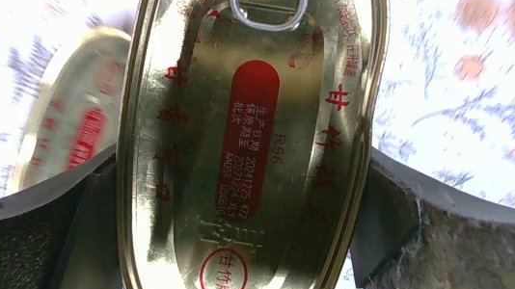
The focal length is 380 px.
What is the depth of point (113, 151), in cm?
11.5
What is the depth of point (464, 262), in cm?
6.0
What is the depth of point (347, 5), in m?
0.10
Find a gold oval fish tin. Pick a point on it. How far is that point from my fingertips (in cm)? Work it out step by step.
Where the fingertips would meet: at (240, 139), depth ≈ 14.9 cm
Gold oval fish tin: at (259, 41), depth ≈ 10.5 cm
Ahead = object depth − fingertip depth = 10.5 − 14.9 = -4.4 cm
Right of the fingertips ≈ 0.5 cm
Down from the fingertips ≈ -3.3 cm
Total distance = √(ahead² + right² + down²) = √((-4.4)² + 0.5² + (-3.3)²) = 5.5 cm
